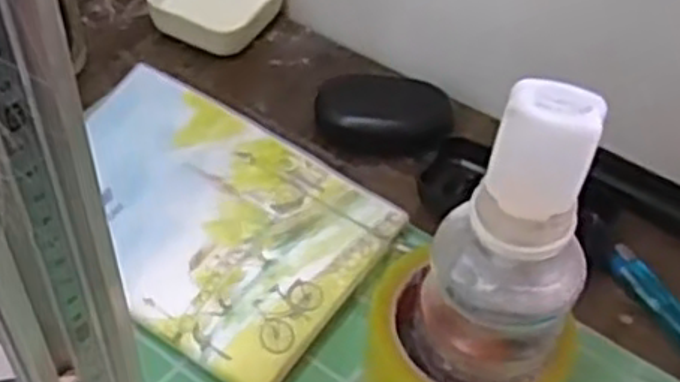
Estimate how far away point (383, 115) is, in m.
0.551
